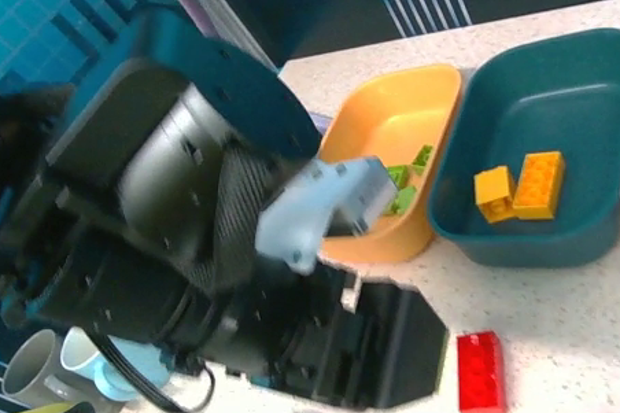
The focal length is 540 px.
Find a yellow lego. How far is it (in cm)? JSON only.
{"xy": [539, 183], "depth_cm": 48.6}
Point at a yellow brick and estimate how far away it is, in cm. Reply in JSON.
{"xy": [494, 184], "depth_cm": 50.3}
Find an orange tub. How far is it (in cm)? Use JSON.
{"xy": [399, 111], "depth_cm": 68.2}
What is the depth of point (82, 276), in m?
0.186
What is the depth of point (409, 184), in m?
0.611
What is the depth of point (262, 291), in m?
0.234
